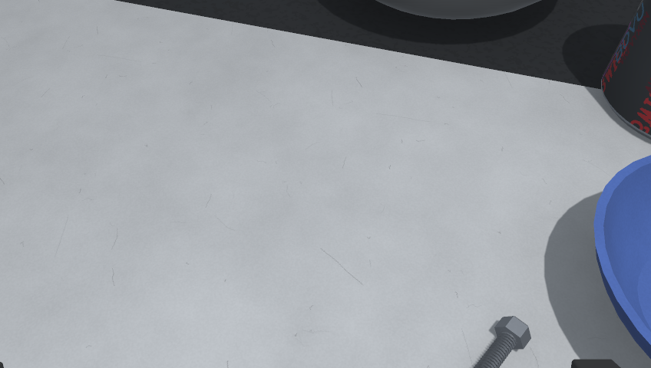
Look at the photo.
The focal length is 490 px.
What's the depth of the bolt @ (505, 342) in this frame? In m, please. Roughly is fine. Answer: 0.16 m, roughly.
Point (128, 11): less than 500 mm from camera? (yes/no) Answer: yes
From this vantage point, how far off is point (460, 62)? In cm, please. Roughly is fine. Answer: Depth: 27 cm.
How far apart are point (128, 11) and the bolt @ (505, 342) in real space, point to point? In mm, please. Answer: I get 279 mm.
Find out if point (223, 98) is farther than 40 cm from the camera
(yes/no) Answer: no
